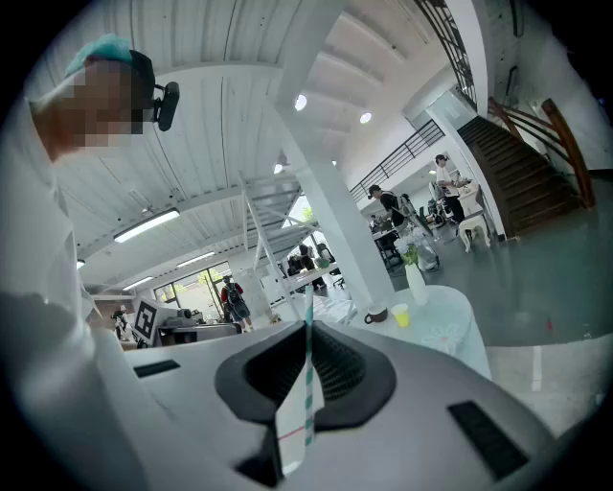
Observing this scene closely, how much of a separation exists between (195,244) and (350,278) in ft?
13.538

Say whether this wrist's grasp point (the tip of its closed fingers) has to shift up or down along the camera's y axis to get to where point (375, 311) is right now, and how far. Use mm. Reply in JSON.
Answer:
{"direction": "down", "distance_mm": 265}

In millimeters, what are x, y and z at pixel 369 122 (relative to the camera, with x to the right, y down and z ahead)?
(2383, -4895, 4407)

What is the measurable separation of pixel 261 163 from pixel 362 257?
210.5cm

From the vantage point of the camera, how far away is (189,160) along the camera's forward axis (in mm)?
1344

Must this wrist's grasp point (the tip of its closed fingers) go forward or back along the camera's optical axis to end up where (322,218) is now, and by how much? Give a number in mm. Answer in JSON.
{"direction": "forward", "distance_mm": 938}

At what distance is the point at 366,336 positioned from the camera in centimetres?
7.5

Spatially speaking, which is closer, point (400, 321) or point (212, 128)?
point (400, 321)

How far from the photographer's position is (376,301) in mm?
864

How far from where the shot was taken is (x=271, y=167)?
225.1cm

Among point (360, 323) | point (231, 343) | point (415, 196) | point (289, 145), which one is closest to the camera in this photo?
point (231, 343)

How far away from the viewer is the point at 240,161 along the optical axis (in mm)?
1826

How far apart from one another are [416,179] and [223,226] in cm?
655.8

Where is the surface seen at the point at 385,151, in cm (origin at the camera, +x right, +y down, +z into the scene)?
(291.9, -363.8, 453.4)

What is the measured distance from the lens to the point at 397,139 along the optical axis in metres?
4.002

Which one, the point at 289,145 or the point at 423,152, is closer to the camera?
the point at 289,145

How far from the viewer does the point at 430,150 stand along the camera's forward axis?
3.238 meters

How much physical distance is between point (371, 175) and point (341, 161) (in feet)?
5.324

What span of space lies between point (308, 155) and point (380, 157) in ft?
18.140

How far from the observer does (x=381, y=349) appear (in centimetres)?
5.9

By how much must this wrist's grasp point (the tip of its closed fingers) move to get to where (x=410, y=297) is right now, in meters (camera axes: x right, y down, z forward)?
(0.570, 0.228, 0.575)

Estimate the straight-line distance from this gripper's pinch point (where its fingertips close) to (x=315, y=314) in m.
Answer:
1.456

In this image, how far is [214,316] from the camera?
4.020 m

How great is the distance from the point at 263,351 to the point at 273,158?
254.4 centimetres

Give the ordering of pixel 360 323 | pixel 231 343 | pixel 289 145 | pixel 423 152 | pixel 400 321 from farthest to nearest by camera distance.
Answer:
pixel 423 152
pixel 289 145
pixel 360 323
pixel 400 321
pixel 231 343

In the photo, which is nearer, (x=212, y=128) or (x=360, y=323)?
(x=360, y=323)

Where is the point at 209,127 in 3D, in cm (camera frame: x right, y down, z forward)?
(-107.0, -129.4, 111.2)
